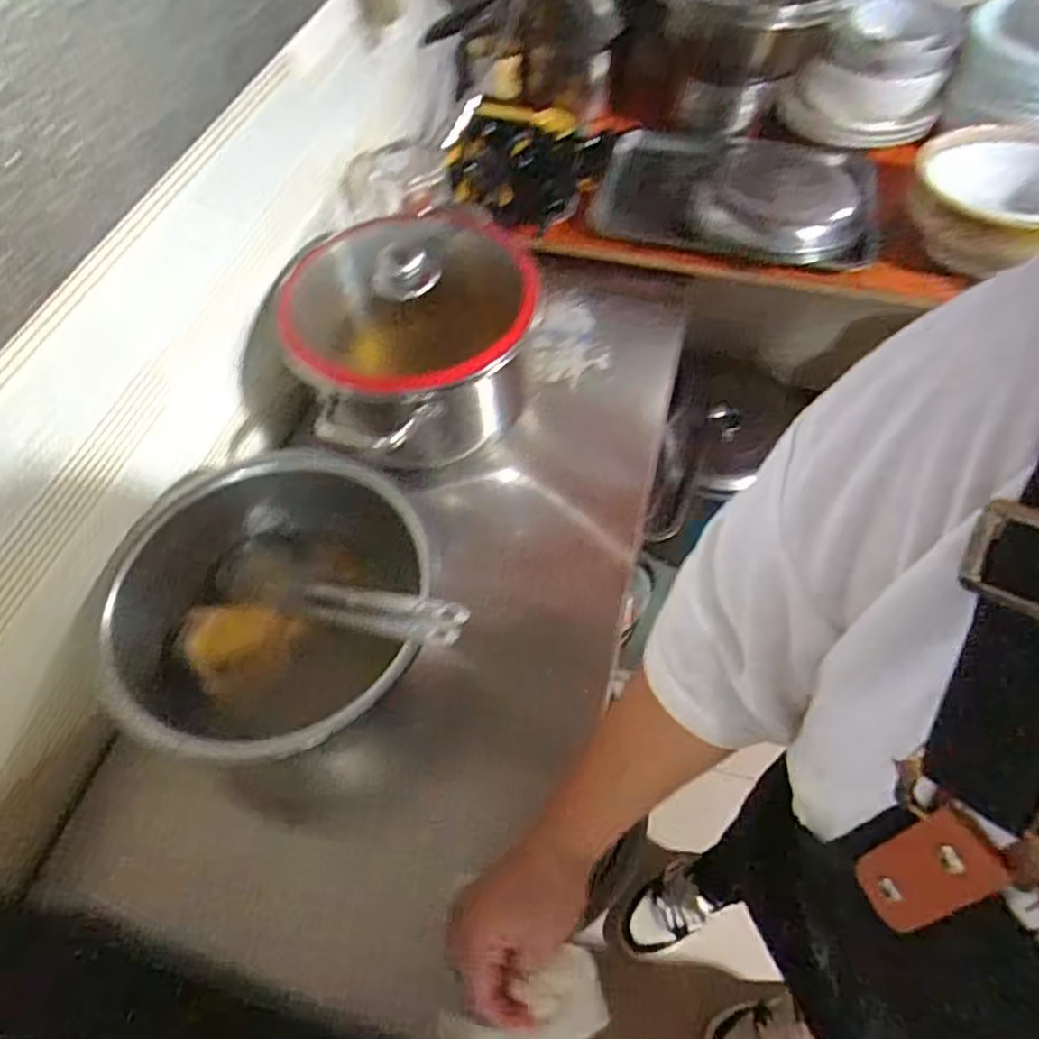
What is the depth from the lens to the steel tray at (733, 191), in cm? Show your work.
Opposite edges: (601, 177), (878, 221)
Real span parallel to the image plane ≈ 35.6 cm
Span in pixels = √((878 − 601)² + (221 − 177)²) = 280 px
Focal length ≈ 700 px
Distance = focal length × real span / span in pixels = 700 × 35.6 / 280 = 89.0 cm
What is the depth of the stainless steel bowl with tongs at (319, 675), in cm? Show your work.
Opposite edges: (100, 593), (431, 593)
Real span parallel to the image plane ≈ 27.3 cm
Span in pixels = 431 − 100 = 331 px
Distance = focal length × real span / span in pixels = 700 × 27.3 / 331 = 57.7 cm
